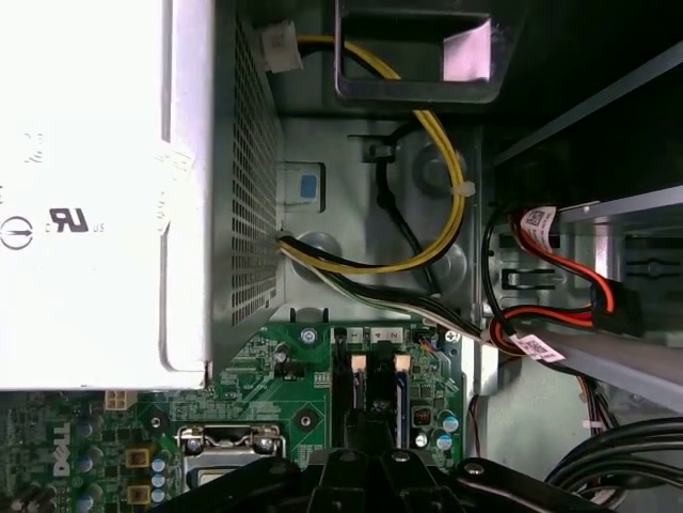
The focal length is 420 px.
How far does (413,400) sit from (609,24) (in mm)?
175

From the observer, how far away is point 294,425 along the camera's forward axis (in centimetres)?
21.6

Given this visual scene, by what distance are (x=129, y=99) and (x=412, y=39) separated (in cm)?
5.4

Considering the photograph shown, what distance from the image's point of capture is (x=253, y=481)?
0.09 m

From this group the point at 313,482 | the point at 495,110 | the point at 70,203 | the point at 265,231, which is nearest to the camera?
the point at 70,203

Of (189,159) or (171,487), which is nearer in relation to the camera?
(189,159)

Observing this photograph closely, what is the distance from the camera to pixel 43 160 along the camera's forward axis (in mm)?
72

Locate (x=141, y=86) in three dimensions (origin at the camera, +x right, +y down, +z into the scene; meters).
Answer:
(-0.034, -0.030, 0.072)

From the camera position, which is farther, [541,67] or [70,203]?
[541,67]

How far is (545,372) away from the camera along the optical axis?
0.24 m

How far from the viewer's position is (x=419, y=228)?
0.752 ft

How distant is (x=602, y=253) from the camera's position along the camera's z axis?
0.23m

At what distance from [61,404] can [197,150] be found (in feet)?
0.66

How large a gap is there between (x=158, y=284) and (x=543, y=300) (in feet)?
0.69

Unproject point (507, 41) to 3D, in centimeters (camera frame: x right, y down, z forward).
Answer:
(3.1, -4.1, 7.8)

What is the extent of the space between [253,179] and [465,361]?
161 mm

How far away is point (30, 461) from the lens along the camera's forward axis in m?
0.21

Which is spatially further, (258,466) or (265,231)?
(265,231)

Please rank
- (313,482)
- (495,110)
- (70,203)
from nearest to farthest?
1. (70,203)
2. (313,482)
3. (495,110)

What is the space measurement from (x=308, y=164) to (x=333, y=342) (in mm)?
95

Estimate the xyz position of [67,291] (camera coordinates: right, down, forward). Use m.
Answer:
(-0.047, 0.005, 0.072)

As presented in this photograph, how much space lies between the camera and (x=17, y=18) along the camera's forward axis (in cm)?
7.1

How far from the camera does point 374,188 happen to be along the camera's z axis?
0.749 ft
